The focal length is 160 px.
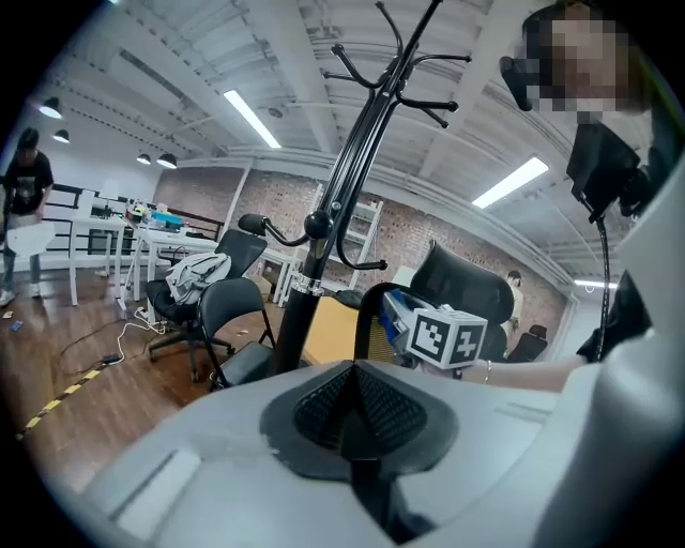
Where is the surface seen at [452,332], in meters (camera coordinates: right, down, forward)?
(0.120, 0.062, 0.164)

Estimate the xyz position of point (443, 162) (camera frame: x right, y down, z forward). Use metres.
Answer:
(1.413, -1.729, 1.884)

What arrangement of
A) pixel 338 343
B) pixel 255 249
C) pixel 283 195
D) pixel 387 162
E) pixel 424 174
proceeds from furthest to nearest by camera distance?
pixel 283 195 > pixel 387 162 > pixel 424 174 > pixel 255 249 > pixel 338 343

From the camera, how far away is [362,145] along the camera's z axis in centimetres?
21.0

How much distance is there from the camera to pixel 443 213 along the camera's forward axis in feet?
8.40

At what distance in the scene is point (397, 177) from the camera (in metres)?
2.30

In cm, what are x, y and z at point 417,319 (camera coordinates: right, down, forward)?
(9.5, 5.5, 20.6)

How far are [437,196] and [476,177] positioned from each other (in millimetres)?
698

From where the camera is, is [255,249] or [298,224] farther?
[298,224]

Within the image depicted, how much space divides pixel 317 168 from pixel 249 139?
60.58 inches

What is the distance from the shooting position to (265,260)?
297.5 cm

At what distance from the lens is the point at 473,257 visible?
8.561ft

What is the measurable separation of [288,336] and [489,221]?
3.42m

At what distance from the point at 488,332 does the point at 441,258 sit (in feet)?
0.95

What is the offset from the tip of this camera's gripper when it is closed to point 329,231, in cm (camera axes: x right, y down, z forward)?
(-2.1, -8.7, 0.2)

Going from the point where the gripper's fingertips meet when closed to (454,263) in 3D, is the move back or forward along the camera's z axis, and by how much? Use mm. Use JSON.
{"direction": "forward", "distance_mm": 268}

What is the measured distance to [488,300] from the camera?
376mm

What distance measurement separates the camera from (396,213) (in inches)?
107.42

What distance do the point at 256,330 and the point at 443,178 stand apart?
3.50 metres

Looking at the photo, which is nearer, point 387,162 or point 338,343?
point 338,343

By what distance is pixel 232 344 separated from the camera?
123.7 centimetres

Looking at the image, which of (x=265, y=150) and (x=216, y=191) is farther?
(x=216, y=191)

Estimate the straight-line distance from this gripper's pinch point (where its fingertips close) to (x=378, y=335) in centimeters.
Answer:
26.2

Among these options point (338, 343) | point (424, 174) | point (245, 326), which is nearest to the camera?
point (338, 343)

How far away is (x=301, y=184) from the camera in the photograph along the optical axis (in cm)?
290.2

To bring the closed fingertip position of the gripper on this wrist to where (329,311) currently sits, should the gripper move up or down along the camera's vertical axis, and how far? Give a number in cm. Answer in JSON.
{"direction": "down", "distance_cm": 12.6}

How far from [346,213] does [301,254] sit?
283.8 centimetres
